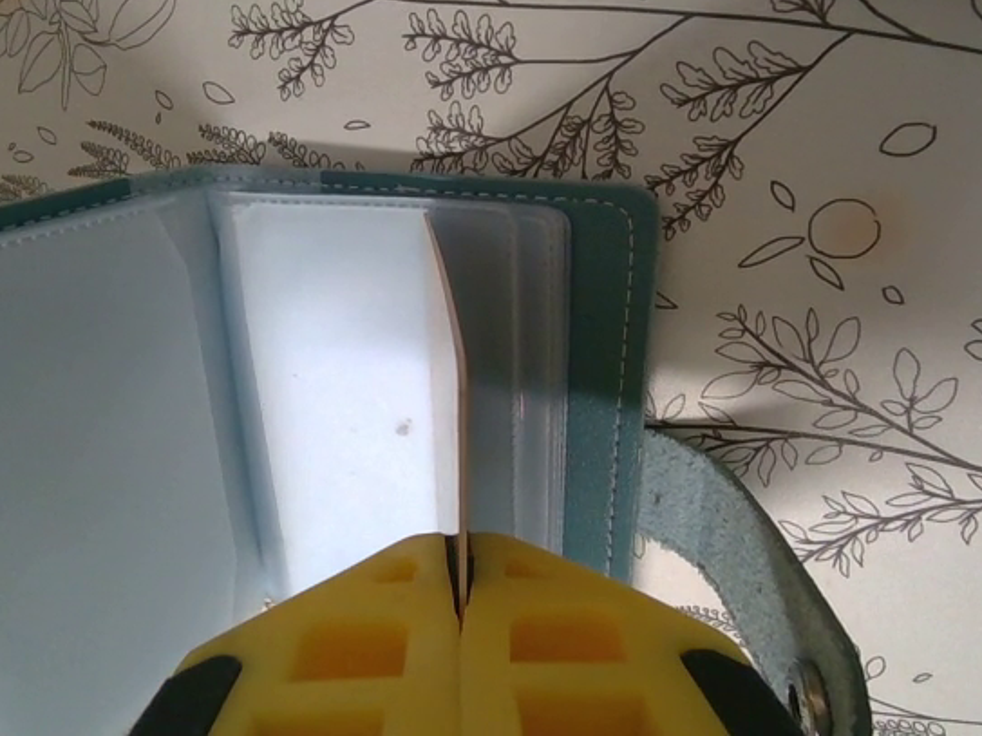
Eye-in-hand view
Operator: Starting at the tan-yellow credit card at [453, 393] in the picture, which direction, right or left, leads horizontally to the pale-blue inner pockets at [120, 411]?
(1) right
(2) left
Robot: (2) left
Operator: In a left-right mirrored copy of the photo, which side of the tan-yellow credit card at [453, 393] is the pale-blue inner pockets at [120, 411] on, right or left?
(1) left
(2) right
Robot: (2) right
